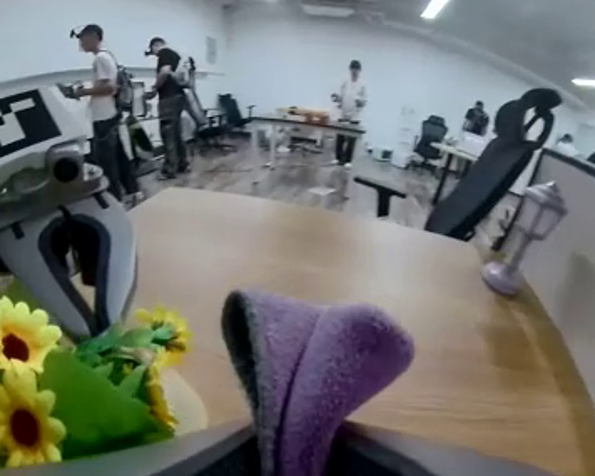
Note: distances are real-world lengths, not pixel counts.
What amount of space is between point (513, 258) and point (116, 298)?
1.702 feet

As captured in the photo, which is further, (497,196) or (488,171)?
(488,171)

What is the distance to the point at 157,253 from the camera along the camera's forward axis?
0.347m

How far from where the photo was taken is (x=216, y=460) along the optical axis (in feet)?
0.171

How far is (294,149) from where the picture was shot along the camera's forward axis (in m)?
4.718

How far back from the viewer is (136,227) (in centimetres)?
40.9

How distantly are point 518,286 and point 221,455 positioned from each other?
0.504 metres

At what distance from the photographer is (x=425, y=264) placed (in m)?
0.391

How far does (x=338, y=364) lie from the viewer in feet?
0.256

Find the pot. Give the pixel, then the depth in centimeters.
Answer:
(183, 400), 16.5 centimeters

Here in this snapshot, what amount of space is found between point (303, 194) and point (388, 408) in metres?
2.673

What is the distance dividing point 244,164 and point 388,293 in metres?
3.692

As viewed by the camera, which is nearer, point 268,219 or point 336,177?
point 268,219

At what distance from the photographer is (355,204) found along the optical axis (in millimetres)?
2679

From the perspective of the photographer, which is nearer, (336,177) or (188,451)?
(188,451)

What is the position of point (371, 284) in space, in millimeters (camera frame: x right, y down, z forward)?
(101, 61, 328)

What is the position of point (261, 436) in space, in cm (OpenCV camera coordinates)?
(-1.2, 6.6, 6.7)

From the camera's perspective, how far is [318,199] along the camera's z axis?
2690 millimetres
